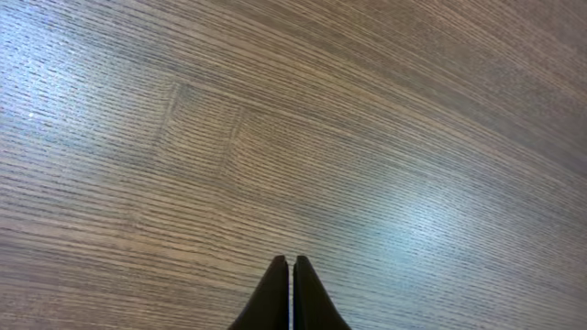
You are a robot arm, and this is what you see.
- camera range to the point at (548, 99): 24 cm.
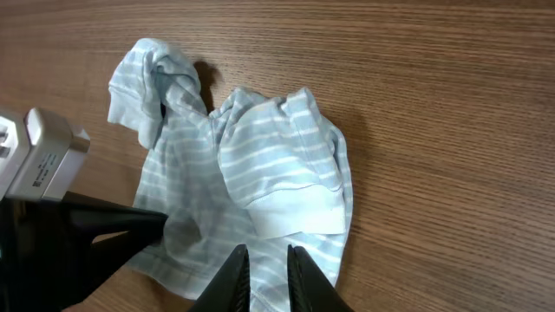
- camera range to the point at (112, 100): 25 cm.
